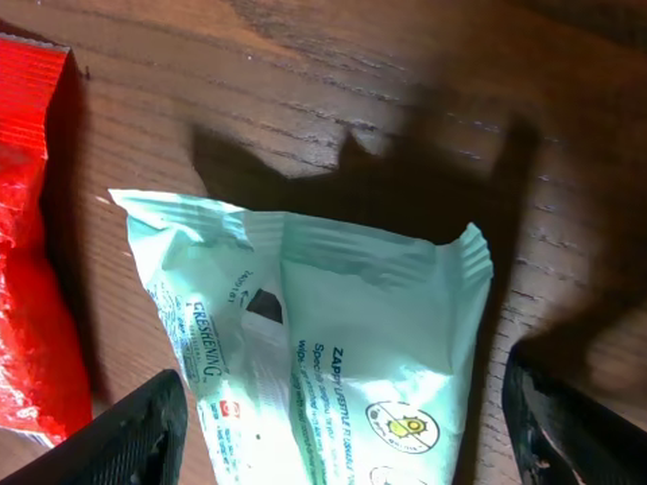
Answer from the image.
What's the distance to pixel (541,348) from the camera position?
0.088 meters
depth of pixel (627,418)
0.086 meters
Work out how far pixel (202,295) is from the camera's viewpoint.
0.088 meters
